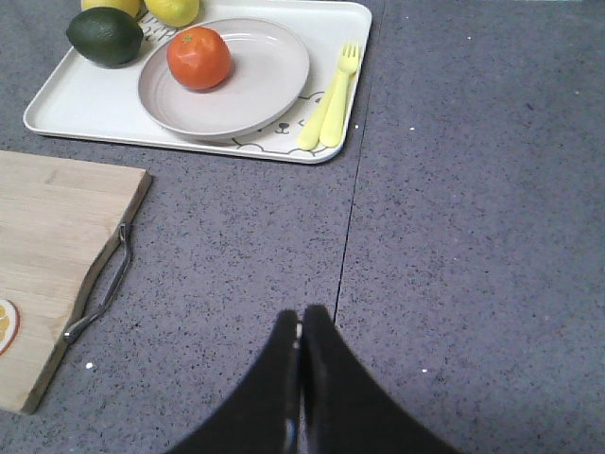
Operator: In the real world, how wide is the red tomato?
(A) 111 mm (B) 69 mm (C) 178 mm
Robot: B
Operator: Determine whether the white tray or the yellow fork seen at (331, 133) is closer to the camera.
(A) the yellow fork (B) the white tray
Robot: A
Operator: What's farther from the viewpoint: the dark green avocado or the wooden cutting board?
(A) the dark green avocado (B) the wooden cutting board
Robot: A
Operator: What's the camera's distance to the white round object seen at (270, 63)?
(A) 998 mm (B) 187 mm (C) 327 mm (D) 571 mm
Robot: D
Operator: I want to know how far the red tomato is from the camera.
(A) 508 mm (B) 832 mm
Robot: A
